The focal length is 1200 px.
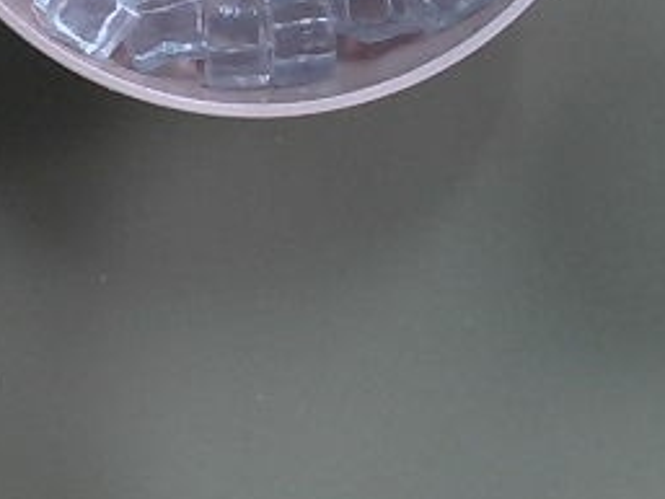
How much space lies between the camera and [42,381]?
15.70 inches

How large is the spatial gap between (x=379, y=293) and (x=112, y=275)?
91 mm

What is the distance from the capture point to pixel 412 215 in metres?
0.415

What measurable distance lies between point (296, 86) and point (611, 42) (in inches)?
4.81

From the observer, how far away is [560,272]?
420 mm

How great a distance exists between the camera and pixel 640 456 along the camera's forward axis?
1.385 feet

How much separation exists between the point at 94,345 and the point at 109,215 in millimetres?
44

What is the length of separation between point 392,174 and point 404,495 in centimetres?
10.8

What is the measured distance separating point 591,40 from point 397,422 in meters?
0.146

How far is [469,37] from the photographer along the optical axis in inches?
12.72

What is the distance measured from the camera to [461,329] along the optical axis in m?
0.416

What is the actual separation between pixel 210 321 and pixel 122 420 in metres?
0.045

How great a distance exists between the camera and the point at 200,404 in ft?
1.329

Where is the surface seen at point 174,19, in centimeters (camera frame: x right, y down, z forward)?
(-4.7, -6.9, 35.5)

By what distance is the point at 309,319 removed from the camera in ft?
1.345

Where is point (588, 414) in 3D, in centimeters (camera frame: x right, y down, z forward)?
(8.5, 5.5, 42.0)

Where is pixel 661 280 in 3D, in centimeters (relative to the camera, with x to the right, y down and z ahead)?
(10.9, 1.0, 42.4)

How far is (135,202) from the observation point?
0.404 metres
